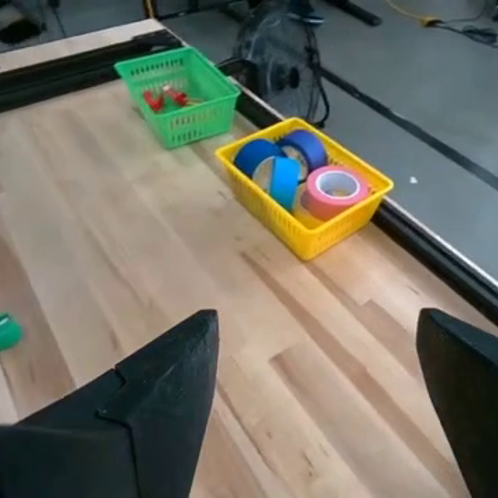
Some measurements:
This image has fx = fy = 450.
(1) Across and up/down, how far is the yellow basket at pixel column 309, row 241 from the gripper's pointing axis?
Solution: right 0.013 m, down 0.080 m
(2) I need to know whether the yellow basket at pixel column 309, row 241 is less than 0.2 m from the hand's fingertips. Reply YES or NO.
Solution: NO
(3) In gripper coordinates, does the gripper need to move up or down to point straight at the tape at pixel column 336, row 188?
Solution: down
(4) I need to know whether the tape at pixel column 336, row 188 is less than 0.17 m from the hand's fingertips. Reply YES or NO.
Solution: NO
